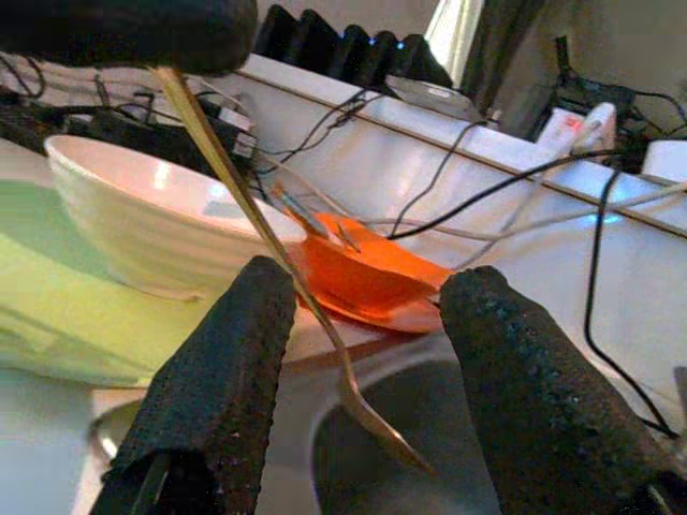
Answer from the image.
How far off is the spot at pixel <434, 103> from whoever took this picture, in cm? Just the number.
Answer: 56.4
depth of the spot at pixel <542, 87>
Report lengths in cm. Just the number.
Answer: 58.4
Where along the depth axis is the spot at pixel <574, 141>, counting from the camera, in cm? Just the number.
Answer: 49.8
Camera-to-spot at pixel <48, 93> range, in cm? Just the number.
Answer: 65.6
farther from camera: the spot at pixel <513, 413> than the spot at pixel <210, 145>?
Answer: no
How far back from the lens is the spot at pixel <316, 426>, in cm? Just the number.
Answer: 22.6
